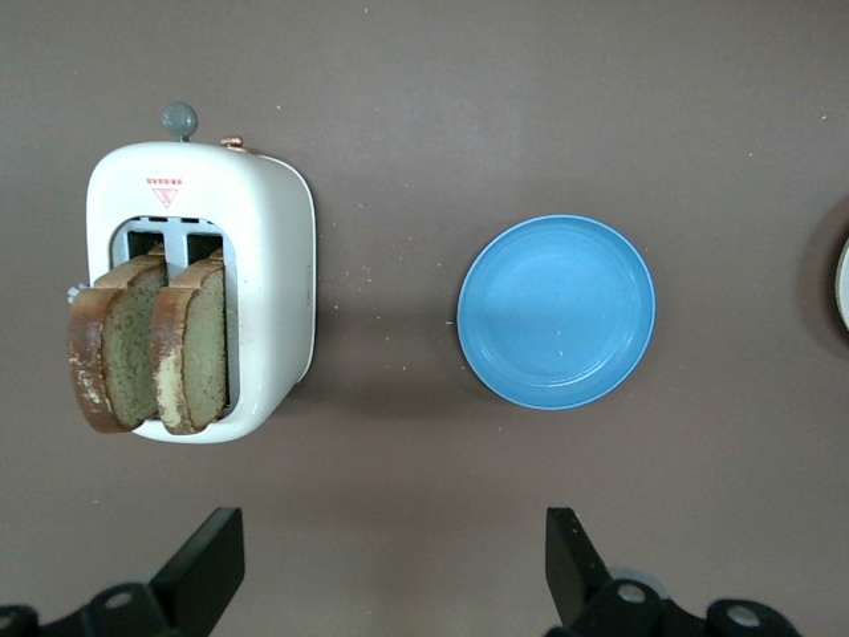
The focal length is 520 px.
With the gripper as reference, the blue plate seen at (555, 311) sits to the right.
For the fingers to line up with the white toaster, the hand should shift 151 millimetres left.
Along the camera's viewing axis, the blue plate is 531 millimetres out.
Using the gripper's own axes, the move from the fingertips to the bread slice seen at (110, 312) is 179 millimetres left, 57 millimetres up and 144 millimetres forward.
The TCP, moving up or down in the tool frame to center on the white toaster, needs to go 131 millimetres up.
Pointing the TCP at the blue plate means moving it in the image up.
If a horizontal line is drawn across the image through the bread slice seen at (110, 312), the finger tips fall below it.
